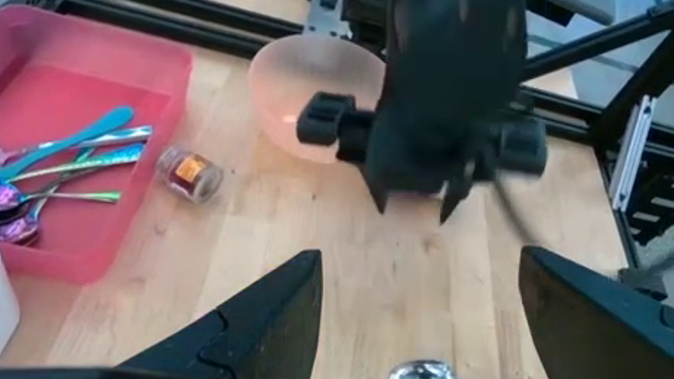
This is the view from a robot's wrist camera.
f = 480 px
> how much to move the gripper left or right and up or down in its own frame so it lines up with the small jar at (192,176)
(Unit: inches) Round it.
left 7; down 4
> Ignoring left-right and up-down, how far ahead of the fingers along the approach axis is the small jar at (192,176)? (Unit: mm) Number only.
315
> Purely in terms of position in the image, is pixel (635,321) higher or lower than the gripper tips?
lower
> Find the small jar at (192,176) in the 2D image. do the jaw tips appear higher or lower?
lower
